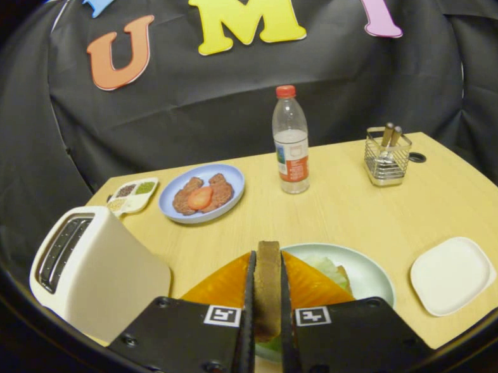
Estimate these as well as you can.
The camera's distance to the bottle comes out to 34.4 centimeters.
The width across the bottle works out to 5.9 centimeters.
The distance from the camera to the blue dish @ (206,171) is 50.0 centimeters.
